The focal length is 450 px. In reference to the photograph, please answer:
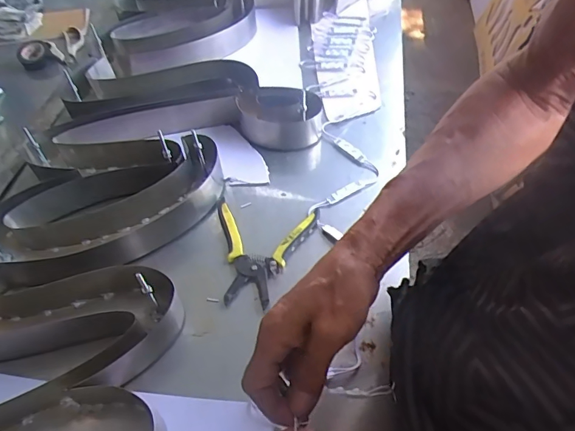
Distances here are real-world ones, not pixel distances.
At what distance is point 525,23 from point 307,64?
4.842 ft

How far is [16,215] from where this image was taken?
0.569 metres

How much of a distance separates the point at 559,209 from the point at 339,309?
14.4cm

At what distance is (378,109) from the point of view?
0.740m

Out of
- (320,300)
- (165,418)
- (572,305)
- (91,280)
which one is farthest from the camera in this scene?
(91,280)

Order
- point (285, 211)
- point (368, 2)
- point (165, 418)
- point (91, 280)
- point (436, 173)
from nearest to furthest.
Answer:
1. point (436, 173)
2. point (165, 418)
3. point (91, 280)
4. point (285, 211)
5. point (368, 2)

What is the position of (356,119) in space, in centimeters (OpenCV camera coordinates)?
(11.3, -15.6, 72.6)

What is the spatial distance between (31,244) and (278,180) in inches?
13.33

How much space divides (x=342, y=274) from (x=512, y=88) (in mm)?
217

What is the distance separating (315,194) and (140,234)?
0.786 feet

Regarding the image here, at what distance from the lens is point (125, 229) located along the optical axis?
0.597 meters

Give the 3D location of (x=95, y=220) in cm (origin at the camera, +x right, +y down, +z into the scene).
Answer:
(-24.6, 0.7, 56.9)

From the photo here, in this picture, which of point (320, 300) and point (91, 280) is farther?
point (91, 280)

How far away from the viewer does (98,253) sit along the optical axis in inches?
20.97

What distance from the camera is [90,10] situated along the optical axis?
96.9cm

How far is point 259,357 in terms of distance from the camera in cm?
31.1

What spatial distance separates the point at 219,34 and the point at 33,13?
1.506 ft

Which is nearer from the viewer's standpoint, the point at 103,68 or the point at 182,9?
the point at 103,68

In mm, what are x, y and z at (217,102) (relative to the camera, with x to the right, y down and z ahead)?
(-106, -172, 678)

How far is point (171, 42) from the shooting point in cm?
81.4

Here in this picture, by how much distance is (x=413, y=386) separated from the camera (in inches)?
12.07

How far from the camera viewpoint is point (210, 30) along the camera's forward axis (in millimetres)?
816
